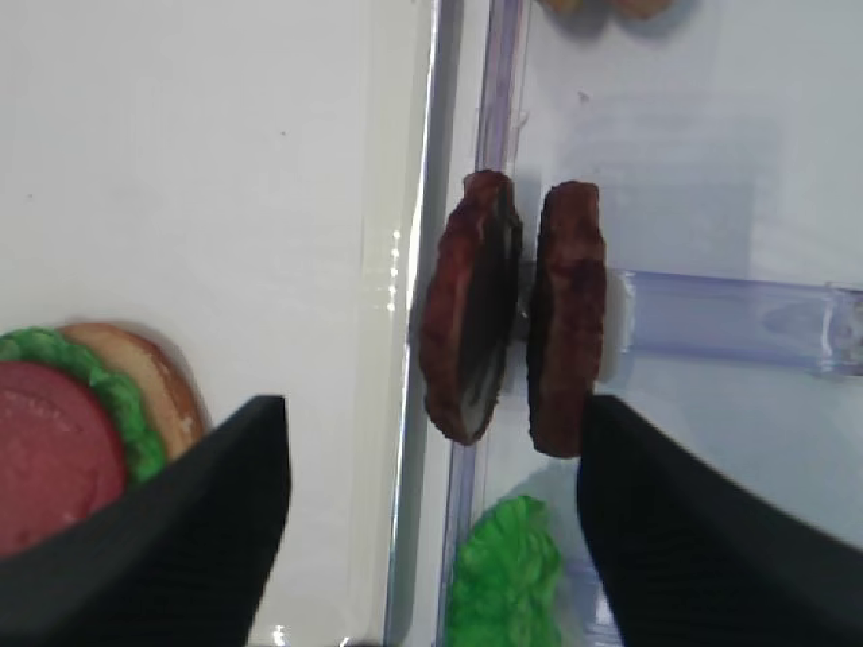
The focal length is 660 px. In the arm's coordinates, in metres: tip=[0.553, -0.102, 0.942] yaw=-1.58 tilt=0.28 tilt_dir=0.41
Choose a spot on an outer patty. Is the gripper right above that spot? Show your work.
Outer patty: at (565, 317)
Where the gripper would land: (457, 365)
Offset right in the picture ≈ 0.029 m
Offset up in the picture ≈ 0.014 m
Picture right, in the arm's axes = (cos(yaw), sin(yaw)) = (cos(-1.58), sin(-1.58)) = (-0.009, -1.000)
Picture up, in the arm's axes = (-sin(yaw), cos(yaw)) = (1.000, -0.009)
Move = offset right × picture right + offset up × picture up = 0.029 × (-0.009, -1.000) + 0.014 × (1.000, -0.009) = (0.014, -0.029) m
Target = tip + move = (0.553, -0.102) + (0.014, -0.029) = (0.567, -0.131) m
Distance to move = √(0.014² + (-0.029)²) = 0.032 m
Lined up (within 0.02 m)? 0.032 ≥ 0.02, so no
